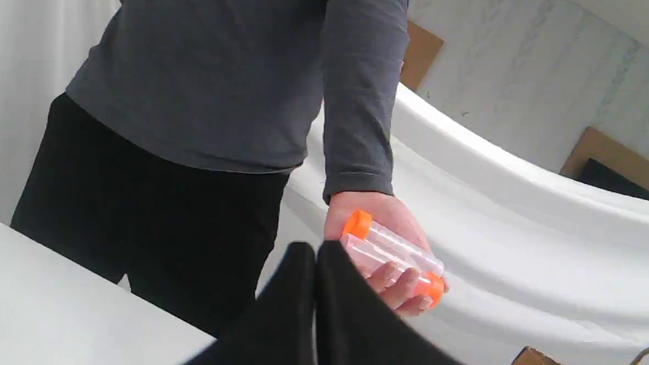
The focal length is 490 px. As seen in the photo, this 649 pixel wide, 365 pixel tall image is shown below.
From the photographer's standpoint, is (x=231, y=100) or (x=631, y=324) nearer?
(x=231, y=100)

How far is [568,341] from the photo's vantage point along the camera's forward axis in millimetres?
1336

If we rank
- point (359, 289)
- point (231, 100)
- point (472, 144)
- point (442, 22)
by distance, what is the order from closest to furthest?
1. point (359, 289)
2. point (231, 100)
3. point (472, 144)
4. point (442, 22)

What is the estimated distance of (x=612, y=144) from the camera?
5600 millimetres

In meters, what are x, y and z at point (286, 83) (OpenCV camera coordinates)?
(-0.053, -0.138, 0.682)

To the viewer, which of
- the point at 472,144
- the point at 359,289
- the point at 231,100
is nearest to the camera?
the point at 359,289

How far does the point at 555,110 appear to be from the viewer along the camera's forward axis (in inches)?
211.38

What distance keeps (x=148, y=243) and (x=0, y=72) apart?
2.305 feet

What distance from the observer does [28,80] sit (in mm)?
1193

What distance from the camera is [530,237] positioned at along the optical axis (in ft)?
4.097

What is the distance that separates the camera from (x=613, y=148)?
220.67 inches

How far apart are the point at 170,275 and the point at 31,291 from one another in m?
0.231

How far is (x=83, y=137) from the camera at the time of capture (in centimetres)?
72.2

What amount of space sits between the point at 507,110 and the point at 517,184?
14.811 ft

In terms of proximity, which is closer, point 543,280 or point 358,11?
point 358,11

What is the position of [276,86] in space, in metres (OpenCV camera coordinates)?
(-0.066, -0.134, 0.678)

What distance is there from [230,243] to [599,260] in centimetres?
98.4

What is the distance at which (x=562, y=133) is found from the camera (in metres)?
5.438

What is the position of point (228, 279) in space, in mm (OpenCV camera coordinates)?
(-152, 153, 785)

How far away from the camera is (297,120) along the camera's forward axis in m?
0.728

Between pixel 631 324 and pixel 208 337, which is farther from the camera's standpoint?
pixel 631 324

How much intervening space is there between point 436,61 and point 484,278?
4368mm

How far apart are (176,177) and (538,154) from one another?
17.849ft
